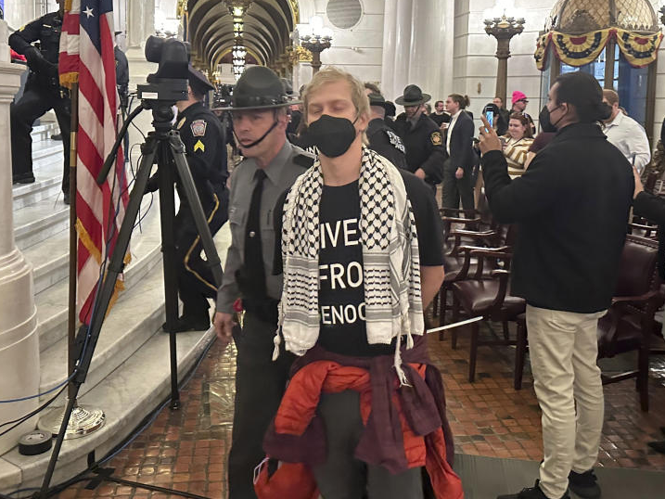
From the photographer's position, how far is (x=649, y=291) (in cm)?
418

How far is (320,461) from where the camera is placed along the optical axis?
2080 millimetres

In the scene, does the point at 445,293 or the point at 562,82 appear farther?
the point at 445,293

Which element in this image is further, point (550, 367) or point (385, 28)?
point (385, 28)

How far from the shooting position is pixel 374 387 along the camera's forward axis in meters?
2.00

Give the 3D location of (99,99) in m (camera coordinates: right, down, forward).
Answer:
(-1.09, -0.70, 3.29)

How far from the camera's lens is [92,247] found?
3358 mm

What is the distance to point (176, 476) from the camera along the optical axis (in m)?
3.46

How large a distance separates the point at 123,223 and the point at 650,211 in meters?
2.45

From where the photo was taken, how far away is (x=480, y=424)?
4043 mm

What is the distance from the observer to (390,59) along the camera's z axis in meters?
17.6

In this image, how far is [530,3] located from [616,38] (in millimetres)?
2617

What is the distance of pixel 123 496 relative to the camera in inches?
129

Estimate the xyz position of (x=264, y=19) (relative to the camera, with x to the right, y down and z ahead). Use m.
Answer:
(-3.04, -10.37, 30.98)

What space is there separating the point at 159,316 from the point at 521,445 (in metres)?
2.66

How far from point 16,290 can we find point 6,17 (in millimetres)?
10503

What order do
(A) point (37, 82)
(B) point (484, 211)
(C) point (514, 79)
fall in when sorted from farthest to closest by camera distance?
(C) point (514, 79), (A) point (37, 82), (B) point (484, 211)

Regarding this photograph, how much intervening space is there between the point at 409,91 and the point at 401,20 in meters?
9.72

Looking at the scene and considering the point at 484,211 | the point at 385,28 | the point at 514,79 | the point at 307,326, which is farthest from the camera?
the point at 385,28

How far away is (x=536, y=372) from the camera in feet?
9.75

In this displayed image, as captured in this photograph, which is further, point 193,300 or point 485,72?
point 485,72

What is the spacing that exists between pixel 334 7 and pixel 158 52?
15726mm

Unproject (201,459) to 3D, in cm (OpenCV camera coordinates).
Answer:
(-66, 107, 362)
